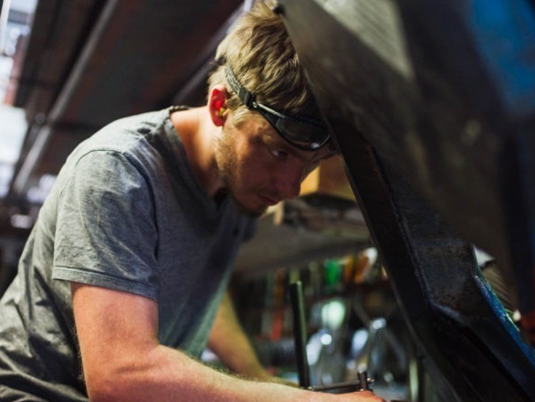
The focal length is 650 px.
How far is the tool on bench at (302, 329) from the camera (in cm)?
130.3
